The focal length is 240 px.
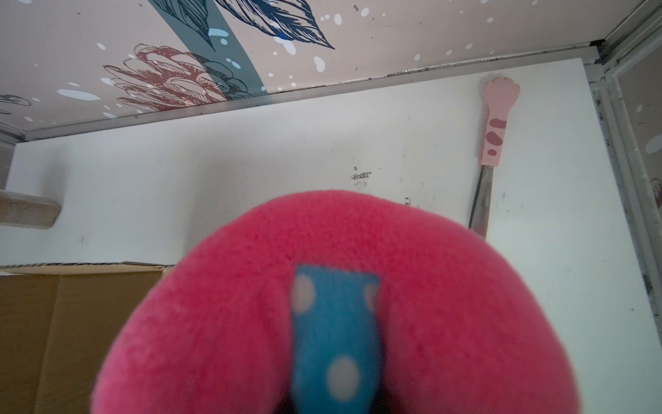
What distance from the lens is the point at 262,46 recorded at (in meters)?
0.38

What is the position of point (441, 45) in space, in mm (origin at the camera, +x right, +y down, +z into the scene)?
(176, -241, 377)

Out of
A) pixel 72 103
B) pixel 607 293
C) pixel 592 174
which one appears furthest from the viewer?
pixel 72 103

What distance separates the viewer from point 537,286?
0.31 m

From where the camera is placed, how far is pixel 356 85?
422 millimetres

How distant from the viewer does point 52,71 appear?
409 mm

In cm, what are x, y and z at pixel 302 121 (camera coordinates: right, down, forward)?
(-4.9, -14.0, 41.8)

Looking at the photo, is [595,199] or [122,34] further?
[122,34]

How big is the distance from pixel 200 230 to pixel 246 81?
26.6 centimetres

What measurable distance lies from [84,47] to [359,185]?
47.8cm

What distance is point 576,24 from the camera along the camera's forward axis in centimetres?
34.4

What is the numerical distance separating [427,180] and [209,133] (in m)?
0.40

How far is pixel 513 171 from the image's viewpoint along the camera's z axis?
34.0 centimetres

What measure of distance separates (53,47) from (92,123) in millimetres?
195

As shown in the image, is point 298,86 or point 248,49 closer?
point 248,49

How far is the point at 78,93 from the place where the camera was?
0.46 m

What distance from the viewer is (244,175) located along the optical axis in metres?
0.42
